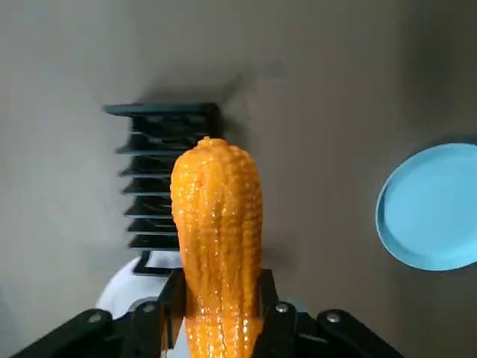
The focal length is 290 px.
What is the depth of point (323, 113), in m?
0.386
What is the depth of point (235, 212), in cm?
12.9
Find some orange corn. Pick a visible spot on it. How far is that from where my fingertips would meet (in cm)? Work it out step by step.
Where the fingertips would meet: pixel (223, 281), depth ≈ 15.6 cm
Orange corn: pixel (218, 217), depth ≈ 12.7 cm
Forward = object depth - fingertip depth = 12.7 - 15.6 = -2.9 cm
Right of the fingertips ≈ -0.1 cm
Down from the fingertips ≈ -3.8 cm
Total distance = √(forward² + right² + down²) = √((-2.9)² + (-0.1)² + (-3.8)²) = 4.8 cm
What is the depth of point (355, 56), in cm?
36.4
